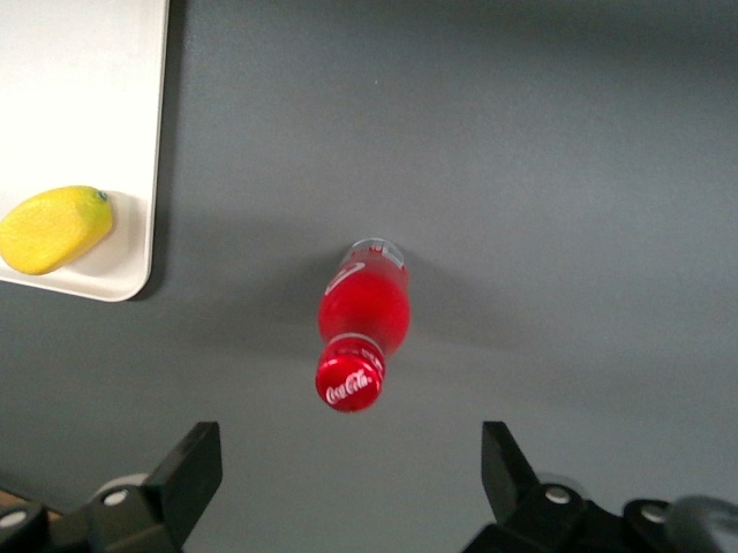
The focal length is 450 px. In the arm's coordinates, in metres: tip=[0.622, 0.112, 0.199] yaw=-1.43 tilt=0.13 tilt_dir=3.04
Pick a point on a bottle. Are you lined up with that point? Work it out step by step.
Bottle: at (364, 304)
Spot straight below the gripper: (351, 395)
Offset right in the image ≈ 0.003 m
Offset up in the image ≈ 0.022 m
Image right, in the arm's axes = (cos(yaw), sin(yaw)) = (cos(-1.43), sin(-1.43)) = (0.140, -0.990)
Image up, in the arm's axes = (-sin(yaw), cos(yaw)) = (0.990, 0.140)
Move = offset right × image right + offset up × image up = 0.003 × (0.140, -0.990) + 0.022 × (0.990, 0.140) = (0.022, 0.000) m
Target = tip + move = (0.622, 0.112) + (0.022, 0.000) = (0.644, 0.112) m
Distance to move = √(0.022² + 0.000²) = 0.022 m
Lined up (within 0.02 m)? 0.022 ≥ 0.02, so no
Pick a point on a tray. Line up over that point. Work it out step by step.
Tray: at (81, 60)
Spot straight below the gripper: (351, 395)
Offset right in the image ≈ -0.202 m
Offset up in the image ≈ 0.168 m
Image right, in the arm's axes = (cos(yaw), sin(yaw)) = (cos(-1.43), sin(-1.43)) = (0.140, -0.990)
Image up, in the arm's axes = (-sin(yaw), cos(yaw)) = (0.990, 0.140)
Move = offset right × image right + offset up × image up = -0.202 × (0.140, -0.990) + 0.168 × (0.990, 0.140) = (0.138, 0.224) m
Target = tip + move = (0.622, 0.112) + (0.138, 0.224) = (0.760, 0.336) m
Distance to move = √(0.138² + 0.224²) = 0.263 m
Already lined up (within 0.02 m)? 0.263 ≥ 0.02, so no
